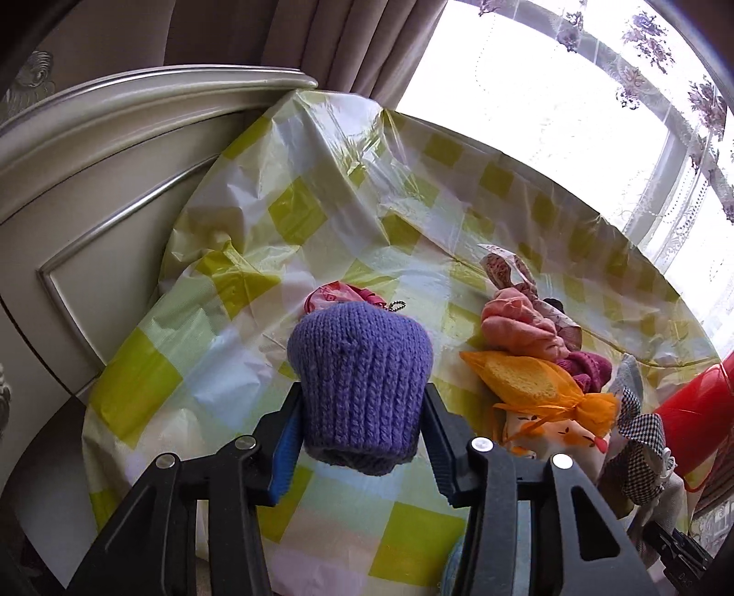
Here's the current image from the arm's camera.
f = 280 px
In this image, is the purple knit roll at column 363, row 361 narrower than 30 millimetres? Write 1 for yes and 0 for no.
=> 0
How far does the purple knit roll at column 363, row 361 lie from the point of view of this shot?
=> That's 4.0 inches.
